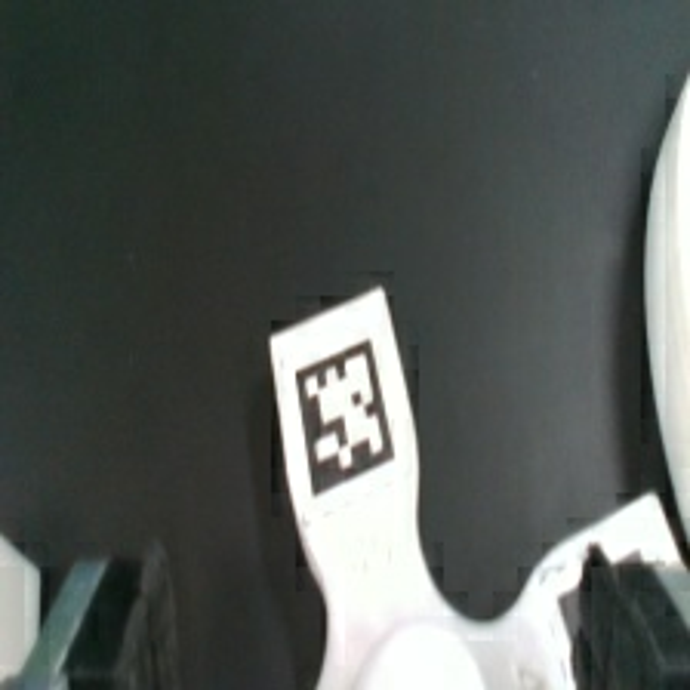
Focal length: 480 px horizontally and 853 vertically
How far is pixel x=669, y=312 from me, looking through this camera? In mm, please. Digits only.
123

Work out how far pixel x=26, y=500 is from the camera's viewpoint. In mm, please. Digits only.
125

how far between pixel x=519, y=549 and pixel x=340, y=87
In mm, please. Digits only.
102

Can you tell how far pixel x=519, y=549 is from the camera? In mm, please. Digits only.
117

Need depth of pixel x=340, y=87 from the camera. In mm, please. Digits only.
168

What's farther from the viewpoint: pixel x=251, y=41 or pixel x=247, y=374?
pixel x=251, y=41

Can you tell how far pixel x=438, y=32 is from the camera? In mm, please. Digits only.
175

how far apart pixel x=26, y=500 and pixel x=251, y=41
In mm, please. Digits only.
109

